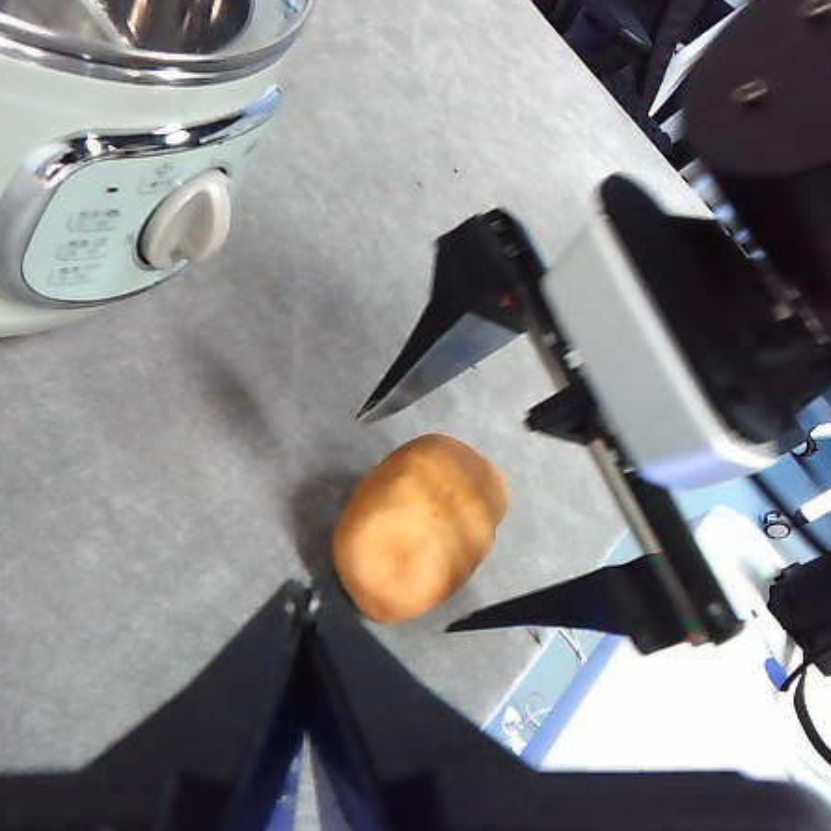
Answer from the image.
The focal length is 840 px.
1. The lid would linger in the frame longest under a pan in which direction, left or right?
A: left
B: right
A
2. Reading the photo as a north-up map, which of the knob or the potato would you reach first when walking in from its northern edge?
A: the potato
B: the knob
B
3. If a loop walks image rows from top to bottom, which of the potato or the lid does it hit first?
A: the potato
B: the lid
B
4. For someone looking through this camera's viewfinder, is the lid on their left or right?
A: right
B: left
B
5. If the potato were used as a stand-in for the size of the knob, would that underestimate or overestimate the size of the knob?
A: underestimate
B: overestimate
B
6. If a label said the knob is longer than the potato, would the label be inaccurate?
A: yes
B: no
A
